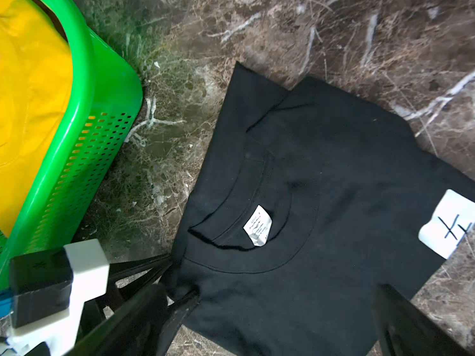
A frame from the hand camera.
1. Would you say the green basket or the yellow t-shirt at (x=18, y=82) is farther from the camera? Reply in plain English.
The yellow t-shirt is further away.
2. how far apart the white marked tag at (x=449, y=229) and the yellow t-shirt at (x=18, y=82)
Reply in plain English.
Close to 44.9 cm.
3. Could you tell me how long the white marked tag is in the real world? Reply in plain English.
Estimated 4.8 cm.
